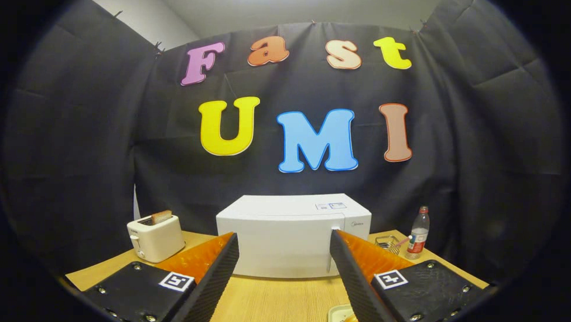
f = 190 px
From where the camera stands, is pixel (231, 226) or pixel (173, 187) closer?
Pixel (231, 226).
i need the depth for pixel (414, 218)
A rough figure will do.
~72 centimeters.
what is distance between pixel (164, 177) and pixel (270, 124)
A rough figure will do.
~61 centimeters.
